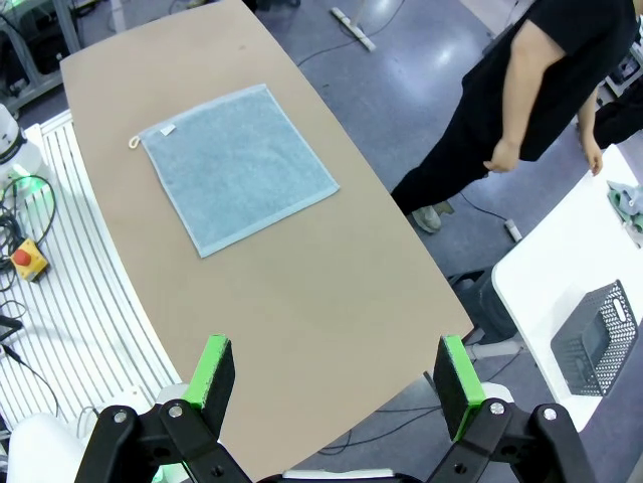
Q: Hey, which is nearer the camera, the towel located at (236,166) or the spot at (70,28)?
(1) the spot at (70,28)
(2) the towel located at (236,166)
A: (2)
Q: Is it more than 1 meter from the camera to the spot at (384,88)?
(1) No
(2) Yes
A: (2)
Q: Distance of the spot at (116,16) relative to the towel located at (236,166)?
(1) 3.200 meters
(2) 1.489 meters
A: (2)
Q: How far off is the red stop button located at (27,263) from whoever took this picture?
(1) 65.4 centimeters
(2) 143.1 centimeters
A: (1)
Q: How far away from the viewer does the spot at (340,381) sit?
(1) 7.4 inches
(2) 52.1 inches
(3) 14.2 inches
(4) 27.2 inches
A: (4)
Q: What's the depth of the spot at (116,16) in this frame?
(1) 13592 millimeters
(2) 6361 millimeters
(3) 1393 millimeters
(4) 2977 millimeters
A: (3)
